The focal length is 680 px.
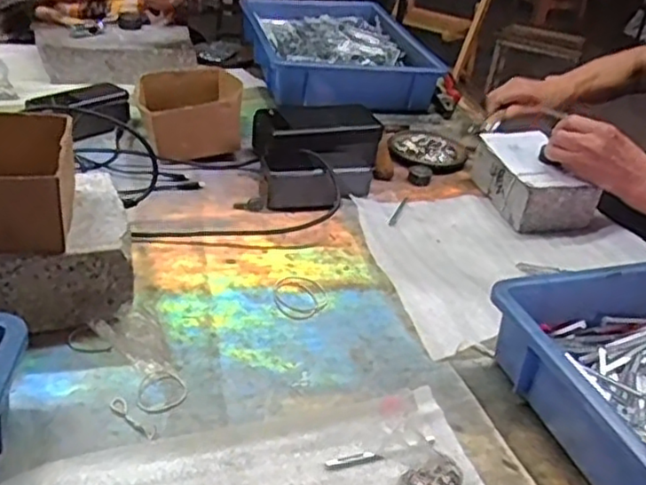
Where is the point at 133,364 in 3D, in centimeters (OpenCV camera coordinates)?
(-15.4, 9.9, 55.3)

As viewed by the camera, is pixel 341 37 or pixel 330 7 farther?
pixel 330 7

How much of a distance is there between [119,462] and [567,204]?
1.878ft

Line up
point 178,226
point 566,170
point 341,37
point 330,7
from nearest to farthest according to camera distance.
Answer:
point 178,226
point 566,170
point 341,37
point 330,7

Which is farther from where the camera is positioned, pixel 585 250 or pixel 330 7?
pixel 330 7

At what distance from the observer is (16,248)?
532mm

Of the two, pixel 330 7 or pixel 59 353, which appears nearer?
pixel 59 353

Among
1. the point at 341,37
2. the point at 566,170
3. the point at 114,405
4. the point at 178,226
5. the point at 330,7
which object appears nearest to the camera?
the point at 114,405

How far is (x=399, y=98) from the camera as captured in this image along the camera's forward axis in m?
1.06

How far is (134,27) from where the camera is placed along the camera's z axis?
3.585ft

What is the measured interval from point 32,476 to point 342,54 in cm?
87.0

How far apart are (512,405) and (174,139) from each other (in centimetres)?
49.8

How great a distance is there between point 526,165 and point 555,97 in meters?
0.30

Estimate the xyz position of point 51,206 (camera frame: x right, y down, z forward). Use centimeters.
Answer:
(-20.8, -2.8, 52.2)

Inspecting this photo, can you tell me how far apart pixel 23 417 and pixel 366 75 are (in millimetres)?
708

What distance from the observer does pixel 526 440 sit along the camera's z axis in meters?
0.54

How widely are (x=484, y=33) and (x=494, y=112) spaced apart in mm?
1627

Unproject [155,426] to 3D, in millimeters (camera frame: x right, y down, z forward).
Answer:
(-125, 137, 508)

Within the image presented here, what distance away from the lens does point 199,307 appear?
625 millimetres

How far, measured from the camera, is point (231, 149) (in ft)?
2.80

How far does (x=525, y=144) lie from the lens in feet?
2.85

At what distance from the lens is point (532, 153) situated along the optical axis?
856 millimetres

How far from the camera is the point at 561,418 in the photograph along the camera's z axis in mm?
531
